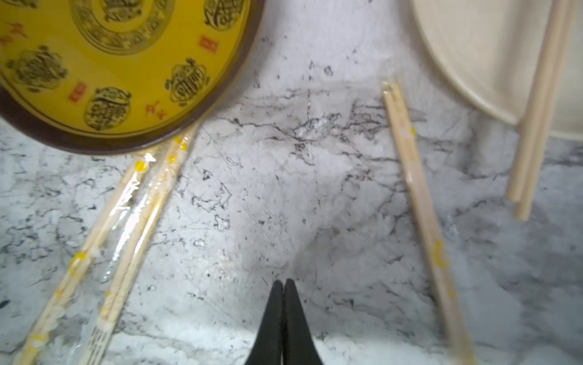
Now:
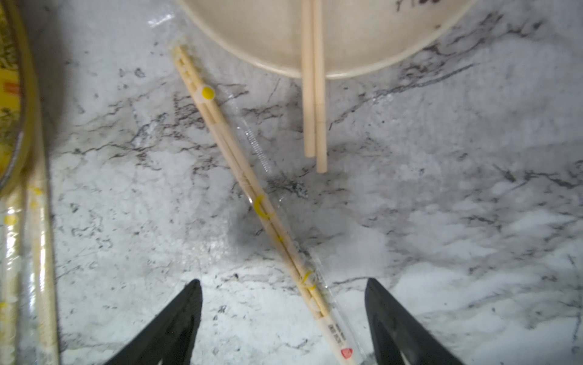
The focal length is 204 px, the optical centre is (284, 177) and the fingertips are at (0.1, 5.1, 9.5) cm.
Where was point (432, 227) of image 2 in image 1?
[571, 309]
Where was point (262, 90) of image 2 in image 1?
[439, 123]
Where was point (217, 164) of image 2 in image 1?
[373, 178]
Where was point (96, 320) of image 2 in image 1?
[173, 307]
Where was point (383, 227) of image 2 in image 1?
[521, 295]
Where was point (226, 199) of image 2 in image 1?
[369, 216]
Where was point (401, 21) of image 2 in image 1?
out of view
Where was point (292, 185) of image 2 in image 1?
[441, 222]
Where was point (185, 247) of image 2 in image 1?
[308, 253]
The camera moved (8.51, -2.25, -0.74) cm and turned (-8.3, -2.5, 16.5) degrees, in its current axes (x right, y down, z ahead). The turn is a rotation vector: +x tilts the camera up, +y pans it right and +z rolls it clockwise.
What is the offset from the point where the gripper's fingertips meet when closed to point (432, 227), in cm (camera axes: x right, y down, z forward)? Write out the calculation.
Match in image 1: (571, 309)
Lens distortion: small
Without the rotation = (571, 309) rotated by (8.3, 2.5, -16.5) degrees = (605, 192)
Disparity in x = 605 − 432 = 173 px
Pixels from centre = 605 − 284 = 321 px
Depth = (focal length × move right − pixels from centre × move ahead) ÷ disparity = (204 × 8.51 − 321 × (-0.74)) ÷ 173 = (1736.04 − (-237.54)) ÷ 173 = 1973.58 ÷ 173 = 11.4 cm
Right of the camera ≈ 8.3 cm
Down from the camera ≈ 2.6 cm
From the fingertips = (right, down, depth) − fingertips = (8.3, 2.6, 11.4) − (0.1, 5.1, 9.5) = (8.2, -2.5, 1.9) cm
Between the fingers? no
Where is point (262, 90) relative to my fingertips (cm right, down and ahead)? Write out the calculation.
Match in image 1: (439, 123)
Lens distortion: small
Without the rotation = (439, 123) rotated by (8.3, 2.5, -16.5) degrees = (436, 39)
Disparity in x = 436 − 262 = 174 px
Pixels from centre = 436 − 284 = 152 px
Depth = (focal length × move right − pixels from centre × move ahead) ÷ disparity = (204 × 8.51 − 152 × (-0.74)) ÷ 174 = (1736.04 − (-112.48)) ÷ 174 = 1848.52 ÷ 174 = 10.6 cm
Right of the camera ≈ -1.1 cm
Down from the camera ≈ -4.2 cm
From the fingertips = (right, down, depth) − fingertips = (-1.1, -4.2, 10.6) − (0.1, 5.1, 9.5) = (-1.2, -9.3, 1.1) cm
Between the fingers? no
